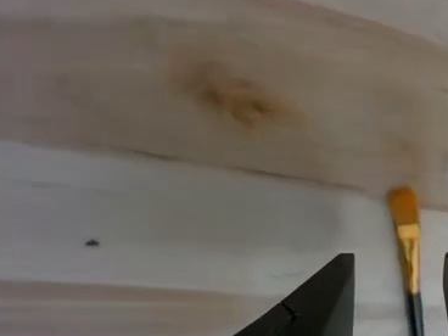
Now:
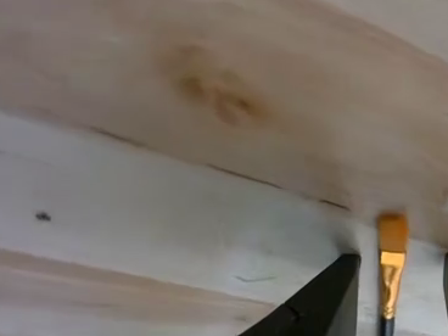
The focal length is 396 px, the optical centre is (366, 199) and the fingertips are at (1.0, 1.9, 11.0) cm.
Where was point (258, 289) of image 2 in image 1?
[290, 284]
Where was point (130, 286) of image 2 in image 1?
[175, 301]
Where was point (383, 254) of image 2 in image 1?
[399, 228]
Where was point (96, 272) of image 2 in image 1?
[143, 291]
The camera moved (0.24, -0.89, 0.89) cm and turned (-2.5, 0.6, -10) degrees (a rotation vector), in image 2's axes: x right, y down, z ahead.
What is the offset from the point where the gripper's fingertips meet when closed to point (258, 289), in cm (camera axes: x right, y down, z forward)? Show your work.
In image 1: (290, 284)
Lens distortion: small
With the camera's turn undone = (290, 284) rotated by (2.5, -0.6, 10) degrees = (274, 252)
Shift in y = 252 - 289 = -37 px
Pixels from centre = 252 - 199 = 53 px
Depth = (focal length * move down - pixels from centre * move ahead) / shift = (396 * (-0.89) - 53 * 0.89) / (-37) = (-352.44 - 47.17) / (-37) = -399.61 / (-37) = 10.8 cm
Right of the camera = (x - centre x) * depth / focal length = (258 - 366) * 10.8 / 396 = -2.9 cm
Down from the camera = (y - centre y) * depth / focal length = (289 - 199) * 10.8 / 396 = 2.5 cm
From the fingertips = (right, down, depth) - fingertips = (-2.9, 2.5, 10.8) - (1.0, 1.9, 11.0) = (-3.9, 0.6, -0.2) cm
Would closing now pinch that exact spot? maybe
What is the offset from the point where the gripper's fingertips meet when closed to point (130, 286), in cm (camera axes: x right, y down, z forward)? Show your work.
In image 1: (175, 301)
Lens distortion: small
With the camera's turn undone = (175, 301) rotated by (2.5, -0.6, 10) degrees = (158, 249)
Shift in y = 249 - 286 = -37 px
Pixels from centre = 249 - 199 = 50 px
Depth = (focal length * move down - pixels from centre * move ahead) / shift = (396 * (-0.89) - 50 * 0.89) / (-37) = (-352.44 - 44.5) / (-37) = -396.94 / (-37) = 10.7 cm
Right of the camera = (x - centre x) * depth / focal length = (130 - 366) * 10.7 / 396 = -6.4 cm
Down from the camera = (y - centre y) * depth / focal length = (286 - 199) * 10.7 / 396 = 2.4 cm
From the fingertips = (right, down, depth) - fingertips = (-6.4, 2.4, 10.7) - (1.0, 1.9, 11.0) = (-7.4, 0.5, -0.3) cm
Would closing now pinch that exact spot? no
